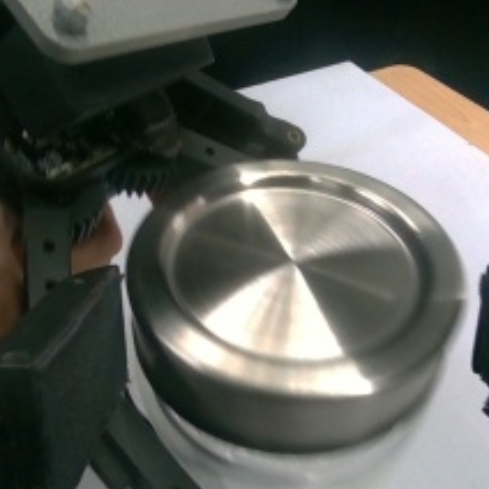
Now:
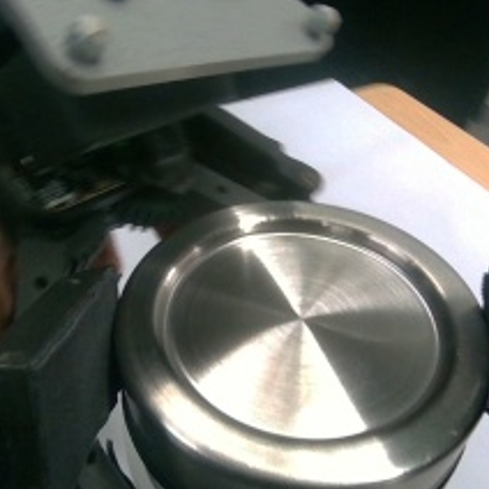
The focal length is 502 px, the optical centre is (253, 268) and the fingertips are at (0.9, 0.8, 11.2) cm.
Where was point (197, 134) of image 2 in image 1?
[182, 100]
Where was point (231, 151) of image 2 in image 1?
[216, 114]
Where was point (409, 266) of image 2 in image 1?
[392, 216]
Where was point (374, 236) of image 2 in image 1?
[360, 190]
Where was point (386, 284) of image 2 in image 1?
[370, 232]
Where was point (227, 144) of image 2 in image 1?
[211, 108]
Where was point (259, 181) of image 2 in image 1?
[246, 142]
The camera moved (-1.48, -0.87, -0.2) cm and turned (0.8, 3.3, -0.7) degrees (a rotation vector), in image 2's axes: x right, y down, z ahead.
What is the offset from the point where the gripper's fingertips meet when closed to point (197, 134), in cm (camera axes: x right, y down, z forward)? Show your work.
In image 1: (182, 100)
Lens distortion: small
Without the rotation = (182, 100) rotated by (-0.8, -3.3, 0.7) degrees = (155, 105)
Parallax in x = 155 - 197 = -42 px
Pixels from centre = 155 - 253 = -98 px
Depth = (focal length * move right - pixels from centre * move ahead) / parallax = (502 * (-1.48) - (-98) * (-0.2)) / (-42) = (-742.96 - 19.6) / (-42) = -762.56 / (-42) = 18.2 cm
Right of the camera = (x - centre x) * depth / focal length = (197 - 253) * 18.2 / 502 = -2.0 cm
Down from the camera = (y - centre y) * depth / focal length = (134 - 268) * 18.2 / 502 = -4.9 cm
Offset = (right, down, depth) - fingertips = (-2.0, -4.9, 18.2) - (0.9, 0.8, 11.2) = (-2.9, -5.7, 7.0) cm
Would the fingertips close on that exact spot? no
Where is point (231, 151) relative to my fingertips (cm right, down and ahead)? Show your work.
In image 1: (216, 114)
Lens distortion: small
Without the rotation = (216, 114) rotated by (-0.8, -3.3, 0.7) degrees = (189, 120)
Parallax in x = 189 - 231 = -42 px
Pixels from centre = 189 - 253 = -64 px
Depth = (focal length * move right - pixels from centre * move ahead) / parallax = (502 * (-1.48) - (-64) * (-0.2)) / (-42) = (-742.96 - 12.8) / (-42) = -755.76 / (-42) = 18.0 cm
Right of the camera = (x - centre x) * depth / focal length = (231 - 253) * 18.0 / 502 = -0.8 cm
Down from the camera = (y - centre y) * depth / focal length = (151 - 268) * 18.0 / 502 = -4.2 cm
Offset = (right, down, depth) - fingertips = (-0.8, -4.2, 18.0) - (0.9, 0.8, 11.2) = (-1.7, -5.0, 6.8) cm
Would the fingertips close on that exact spot? no
